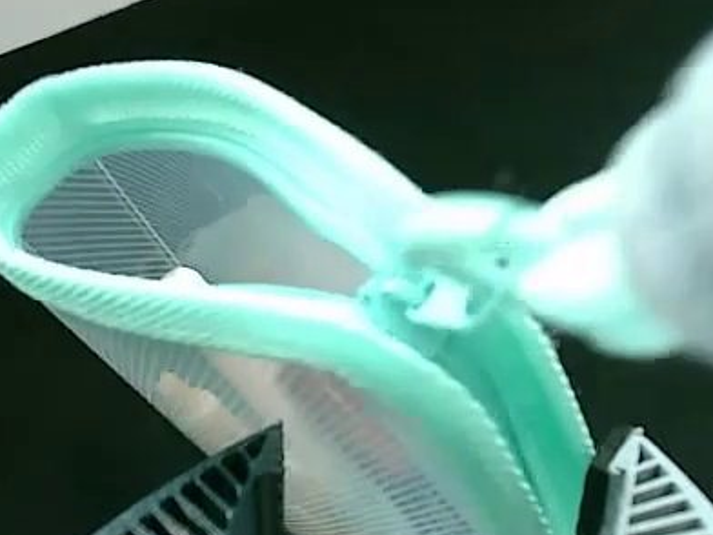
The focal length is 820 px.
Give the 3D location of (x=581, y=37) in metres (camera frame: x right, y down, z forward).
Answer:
(0.117, -0.119, 0.439)

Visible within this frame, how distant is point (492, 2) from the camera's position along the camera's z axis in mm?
454

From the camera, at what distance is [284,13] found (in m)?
0.455

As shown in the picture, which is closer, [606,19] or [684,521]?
[684,521]

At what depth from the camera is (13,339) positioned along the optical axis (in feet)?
1.190

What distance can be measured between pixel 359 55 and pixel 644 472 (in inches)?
13.84

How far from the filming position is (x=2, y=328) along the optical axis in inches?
14.41

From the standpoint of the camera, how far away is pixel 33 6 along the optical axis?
452mm

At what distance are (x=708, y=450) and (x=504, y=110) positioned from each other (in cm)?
18.9

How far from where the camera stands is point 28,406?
0.347 metres

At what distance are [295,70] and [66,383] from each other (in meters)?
0.196

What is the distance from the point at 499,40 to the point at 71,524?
312mm

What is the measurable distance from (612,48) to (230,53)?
199 millimetres

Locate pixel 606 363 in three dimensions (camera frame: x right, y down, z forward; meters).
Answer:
(0.107, 0.041, 0.348)

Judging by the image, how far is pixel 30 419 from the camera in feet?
1.127

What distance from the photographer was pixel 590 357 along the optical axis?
350mm

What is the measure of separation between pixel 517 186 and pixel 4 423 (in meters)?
0.252

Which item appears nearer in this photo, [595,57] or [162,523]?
[162,523]

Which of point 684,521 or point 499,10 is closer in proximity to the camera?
point 684,521

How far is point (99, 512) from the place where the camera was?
32.3cm

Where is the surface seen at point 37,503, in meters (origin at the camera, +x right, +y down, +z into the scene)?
(-0.128, 0.095, 0.326)
